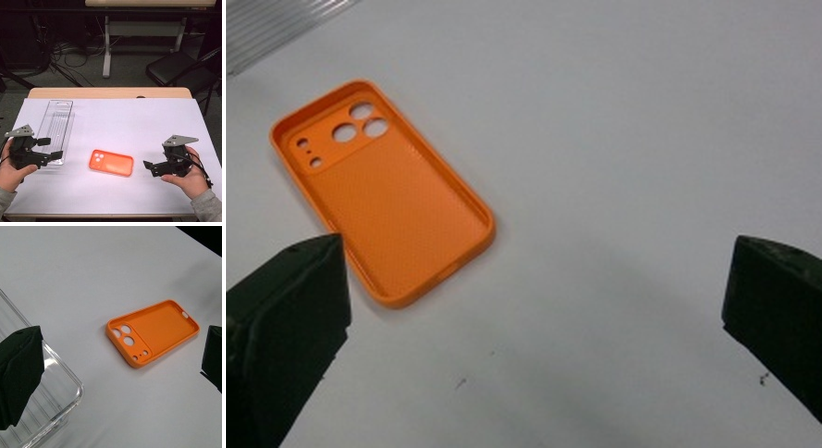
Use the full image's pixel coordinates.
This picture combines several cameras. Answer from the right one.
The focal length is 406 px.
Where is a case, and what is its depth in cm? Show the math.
Position in the image: (383, 197)
Edge pixels: (325, 225), (435, 152)
Span in the image = √((435 − 325)² + (225 − 152)²) = 132 px
Physical span ≈ 7.5 cm
Depth = focal length × physical span / span in the image = 406 × 7.5 / 132 = 23.1 cm
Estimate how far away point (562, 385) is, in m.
0.178
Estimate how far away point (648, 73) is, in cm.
27.5
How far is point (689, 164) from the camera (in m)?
0.234
